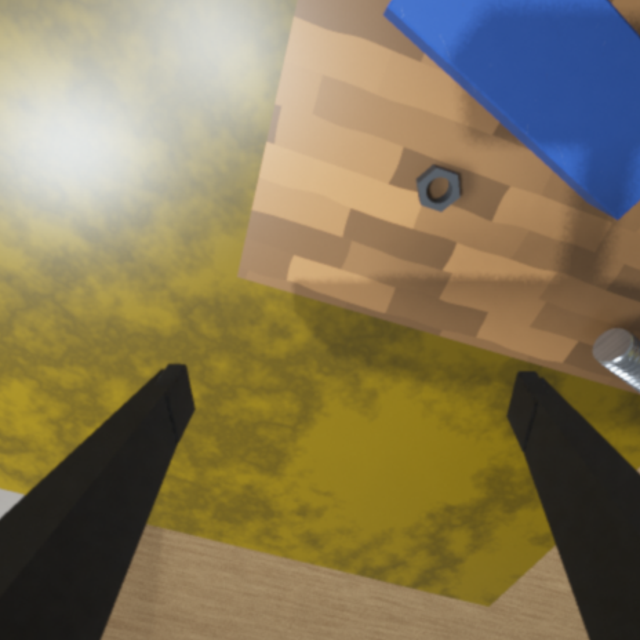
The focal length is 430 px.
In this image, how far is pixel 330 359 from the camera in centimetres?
22.9

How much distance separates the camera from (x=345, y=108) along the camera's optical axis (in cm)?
16.5

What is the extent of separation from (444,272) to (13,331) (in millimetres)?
225

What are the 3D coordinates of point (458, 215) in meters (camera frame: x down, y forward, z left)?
(-0.046, 0.183, -0.062)

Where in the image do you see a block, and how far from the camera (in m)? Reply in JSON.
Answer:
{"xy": [549, 58], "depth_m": 0.129}

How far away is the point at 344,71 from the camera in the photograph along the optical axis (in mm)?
158

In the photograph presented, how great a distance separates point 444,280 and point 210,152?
0.119 metres

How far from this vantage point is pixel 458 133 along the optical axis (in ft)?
0.544

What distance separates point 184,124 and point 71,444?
0.698 feet

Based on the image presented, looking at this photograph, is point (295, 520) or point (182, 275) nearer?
point (182, 275)

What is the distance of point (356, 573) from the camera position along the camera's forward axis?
0.333m

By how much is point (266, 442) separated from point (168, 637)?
2.567 m

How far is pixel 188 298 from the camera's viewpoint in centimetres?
21.6

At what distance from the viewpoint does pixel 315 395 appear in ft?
0.798

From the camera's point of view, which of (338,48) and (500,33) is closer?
(500,33)

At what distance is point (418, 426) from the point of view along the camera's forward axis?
0.250m

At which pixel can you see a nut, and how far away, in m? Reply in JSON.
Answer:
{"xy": [439, 200], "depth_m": 0.176}

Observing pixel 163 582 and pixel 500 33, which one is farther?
pixel 163 582

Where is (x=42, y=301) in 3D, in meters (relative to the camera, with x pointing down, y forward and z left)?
(-0.010, 0.224, 0.139)
